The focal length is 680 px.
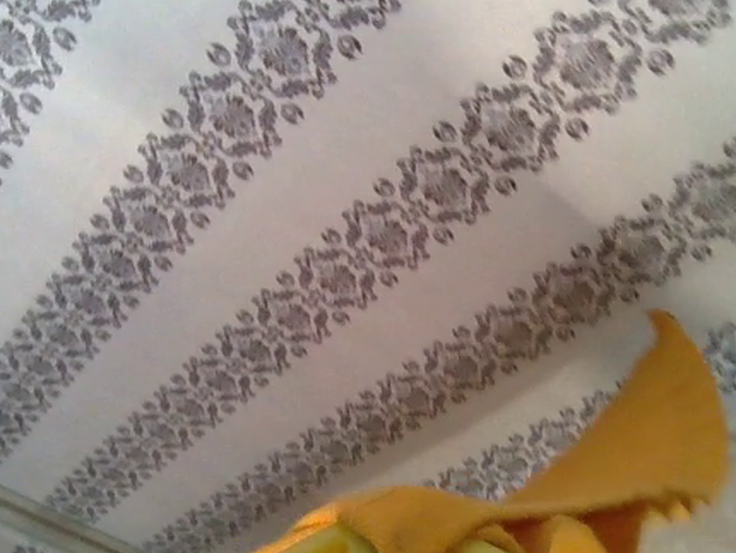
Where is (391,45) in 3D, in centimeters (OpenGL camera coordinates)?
(1.4, 13.5, -39.9)

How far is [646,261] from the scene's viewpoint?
468 millimetres

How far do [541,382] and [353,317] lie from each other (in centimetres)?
16.9

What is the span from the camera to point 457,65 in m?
0.401

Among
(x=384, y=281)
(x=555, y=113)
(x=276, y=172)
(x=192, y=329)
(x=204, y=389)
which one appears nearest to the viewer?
(x=555, y=113)

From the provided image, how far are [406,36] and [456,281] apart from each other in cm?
18.7

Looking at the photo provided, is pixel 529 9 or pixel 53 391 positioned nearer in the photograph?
pixel 529 9

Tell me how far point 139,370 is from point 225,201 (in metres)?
0.228

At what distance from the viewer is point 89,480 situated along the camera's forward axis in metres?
0.774

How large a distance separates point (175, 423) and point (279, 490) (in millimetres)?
141

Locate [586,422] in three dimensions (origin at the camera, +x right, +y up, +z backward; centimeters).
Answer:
(19.3, -12.9, -58.5)

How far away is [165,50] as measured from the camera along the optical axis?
16.62 inches

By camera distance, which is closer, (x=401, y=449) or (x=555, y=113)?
(x=555, y=113)

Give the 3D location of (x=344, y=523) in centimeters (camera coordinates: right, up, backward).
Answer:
(-0.3, -3.3, -8.9)

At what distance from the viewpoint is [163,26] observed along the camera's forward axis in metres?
0.412

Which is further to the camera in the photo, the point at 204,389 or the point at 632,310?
the point at 204,389

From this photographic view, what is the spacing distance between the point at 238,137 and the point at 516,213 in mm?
193

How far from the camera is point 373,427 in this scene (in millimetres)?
636

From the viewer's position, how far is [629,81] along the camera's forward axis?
389 mm

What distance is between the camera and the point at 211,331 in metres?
0.582

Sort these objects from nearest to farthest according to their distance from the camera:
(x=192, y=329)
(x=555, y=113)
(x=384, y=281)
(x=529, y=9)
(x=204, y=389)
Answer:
(x=529, y=9), (x=555, y=113), (x=384, y=281), (x=192, y=329), (x=204, y=389)

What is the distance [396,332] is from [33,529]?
57.1 centimetres

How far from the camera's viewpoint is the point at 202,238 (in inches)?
20.36
